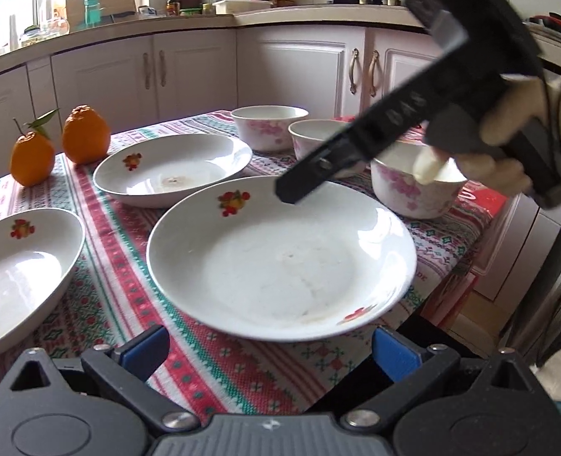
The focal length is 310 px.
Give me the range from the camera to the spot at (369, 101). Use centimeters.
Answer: Approximately 87.3cm
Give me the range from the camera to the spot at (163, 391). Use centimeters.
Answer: Approximately 14.1cm
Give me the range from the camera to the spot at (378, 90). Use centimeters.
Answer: Approximately 84.0cm
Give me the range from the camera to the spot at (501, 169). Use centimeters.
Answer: Approximately 16.1cm
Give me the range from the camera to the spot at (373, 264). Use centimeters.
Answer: Approximately 22.0cm
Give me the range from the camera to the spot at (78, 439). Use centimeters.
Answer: Approximately 4.2cm
